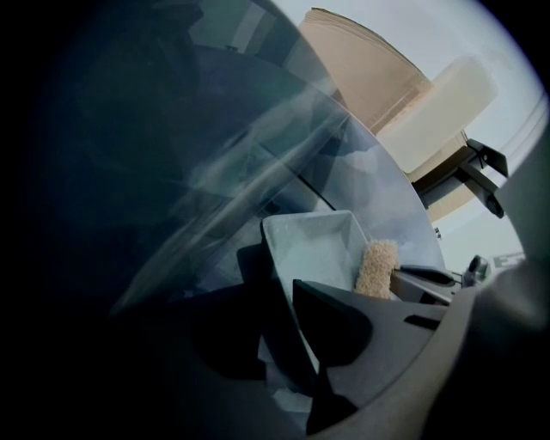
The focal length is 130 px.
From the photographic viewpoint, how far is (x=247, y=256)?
12.5 cm

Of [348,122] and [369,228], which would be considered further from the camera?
[369,228]

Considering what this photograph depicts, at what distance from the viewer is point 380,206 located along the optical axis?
0.184 m

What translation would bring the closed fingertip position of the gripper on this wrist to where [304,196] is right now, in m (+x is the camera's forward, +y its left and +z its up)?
(0.106, -0.039, 0.091)

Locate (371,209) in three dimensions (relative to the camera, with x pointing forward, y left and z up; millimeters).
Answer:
(195, -163, 16)

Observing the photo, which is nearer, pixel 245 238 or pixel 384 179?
pixel 245 238

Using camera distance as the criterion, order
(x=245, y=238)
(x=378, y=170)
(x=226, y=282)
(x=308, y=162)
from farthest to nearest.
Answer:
(x=308, y=162) > (x=378, y=170) > (x=245, y=238) > (x=226, y=282)

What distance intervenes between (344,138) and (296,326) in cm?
22.6

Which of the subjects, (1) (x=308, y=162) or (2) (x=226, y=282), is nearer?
(2) (x=226, y=282)

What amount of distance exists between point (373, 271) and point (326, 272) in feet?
0.191

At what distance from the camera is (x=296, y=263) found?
138mm

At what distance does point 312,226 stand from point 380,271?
100mm

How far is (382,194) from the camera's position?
0.562 feet

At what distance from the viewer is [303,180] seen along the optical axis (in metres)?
0.234

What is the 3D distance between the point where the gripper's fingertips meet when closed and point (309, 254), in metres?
0.054

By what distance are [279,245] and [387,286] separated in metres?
0.138

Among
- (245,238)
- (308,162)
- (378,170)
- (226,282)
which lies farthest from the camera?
(308,162)

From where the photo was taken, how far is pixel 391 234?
19.7cm

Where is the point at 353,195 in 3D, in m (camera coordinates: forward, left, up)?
(0.201, -0.130, 0.039)

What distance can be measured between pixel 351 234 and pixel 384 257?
6.7 cm

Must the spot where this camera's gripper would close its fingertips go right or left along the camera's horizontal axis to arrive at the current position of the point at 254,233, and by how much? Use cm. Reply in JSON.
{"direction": "left", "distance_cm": 3.3}

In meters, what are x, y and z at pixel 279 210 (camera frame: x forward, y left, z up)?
(0.172, -0.003, 0.011)

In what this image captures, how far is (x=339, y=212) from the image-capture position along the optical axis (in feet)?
0.546

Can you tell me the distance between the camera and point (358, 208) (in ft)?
0.684

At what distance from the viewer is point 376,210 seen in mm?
191

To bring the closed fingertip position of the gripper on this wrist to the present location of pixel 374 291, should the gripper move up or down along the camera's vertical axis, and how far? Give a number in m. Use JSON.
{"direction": "down", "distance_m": 0.034}

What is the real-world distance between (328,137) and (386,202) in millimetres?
137
